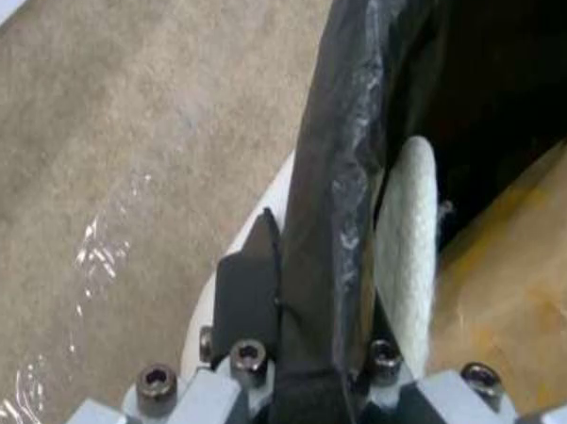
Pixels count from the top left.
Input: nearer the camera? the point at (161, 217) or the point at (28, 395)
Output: The point at (28, 395)
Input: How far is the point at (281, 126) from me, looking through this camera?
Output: 68.2 cm
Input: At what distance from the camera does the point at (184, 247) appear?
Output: 53.4 cm
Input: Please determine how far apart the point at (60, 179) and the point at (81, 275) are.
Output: 9.3 cm
